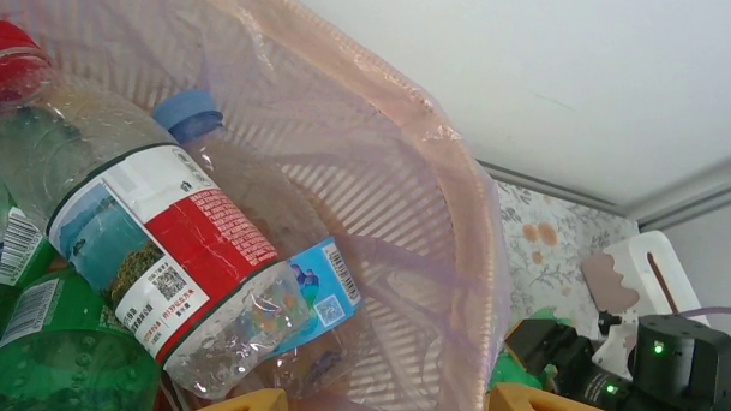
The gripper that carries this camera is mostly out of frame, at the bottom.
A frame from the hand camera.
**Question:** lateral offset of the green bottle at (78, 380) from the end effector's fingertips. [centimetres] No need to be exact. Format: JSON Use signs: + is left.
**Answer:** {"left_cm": 11}

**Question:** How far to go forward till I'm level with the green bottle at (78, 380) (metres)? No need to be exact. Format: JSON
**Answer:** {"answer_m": 0.05}

